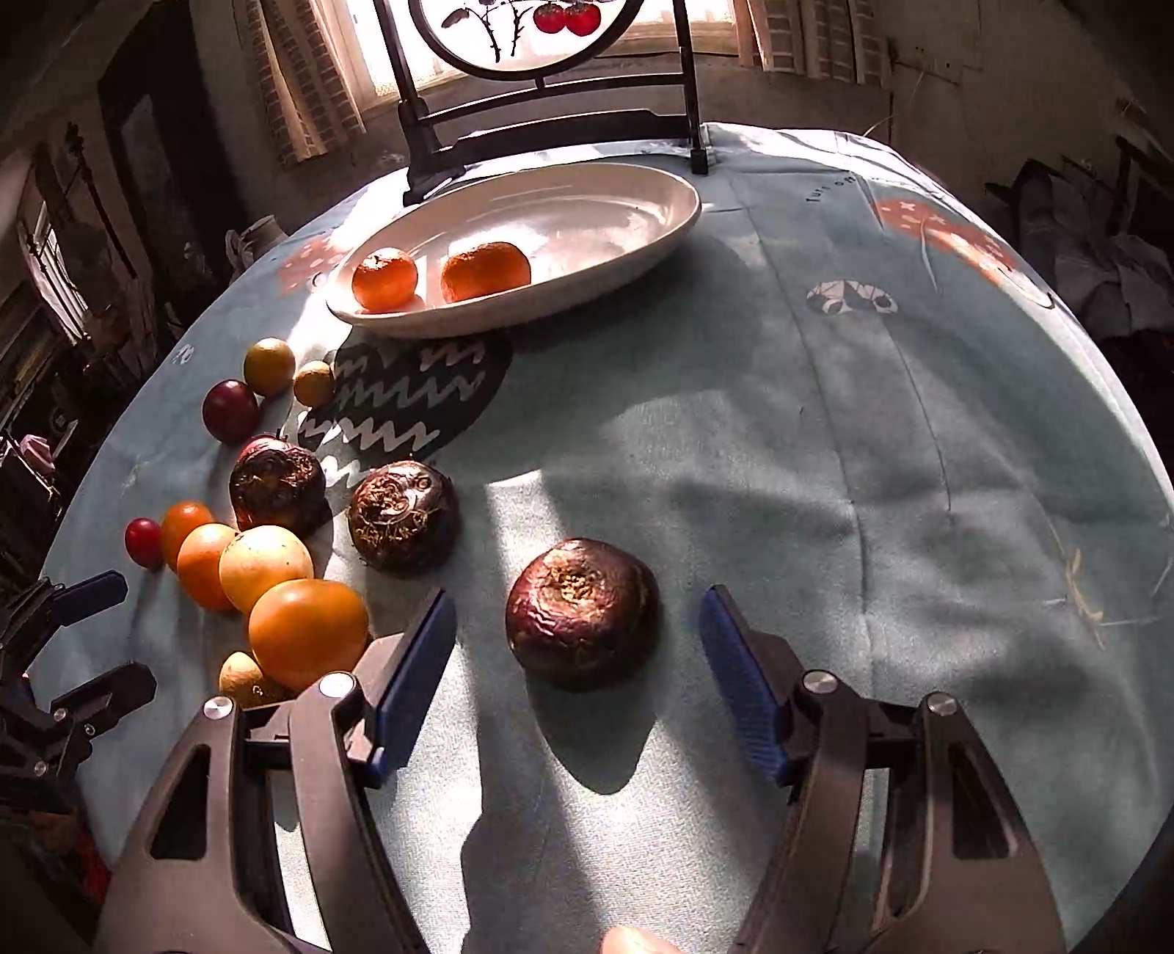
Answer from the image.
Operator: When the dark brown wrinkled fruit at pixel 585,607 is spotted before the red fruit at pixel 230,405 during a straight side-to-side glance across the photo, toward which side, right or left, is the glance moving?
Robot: Left
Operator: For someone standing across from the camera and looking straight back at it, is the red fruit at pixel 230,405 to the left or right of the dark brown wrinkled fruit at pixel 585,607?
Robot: Right
